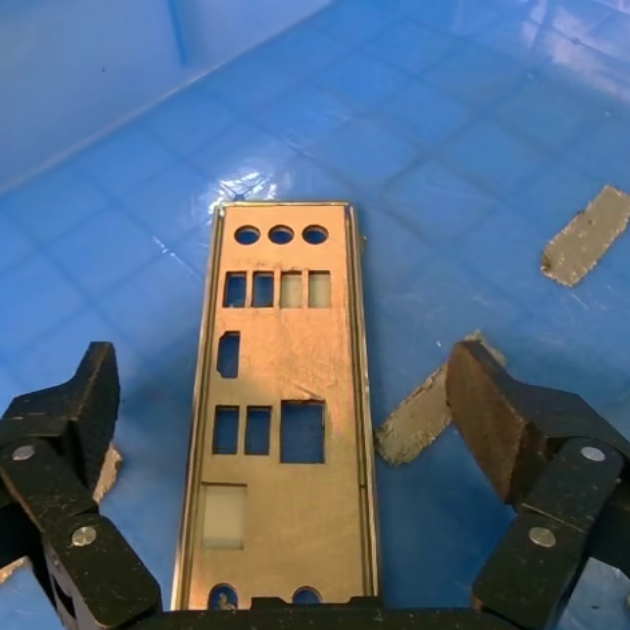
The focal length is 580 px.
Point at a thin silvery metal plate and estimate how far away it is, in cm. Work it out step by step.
Location: (280, 504)
Edge pixels: (194, 406), (367, 403)
Size in the image = √((367 - 194)² + (406 - 403)²) = 173 px
Real size ≈ 5.3 cm
Depth = focal length · real size / size in the image = 580 · 5.3 / 173 = 17.8 cm
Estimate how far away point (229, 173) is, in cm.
24.4
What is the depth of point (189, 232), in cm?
22.8
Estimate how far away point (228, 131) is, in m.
0.259
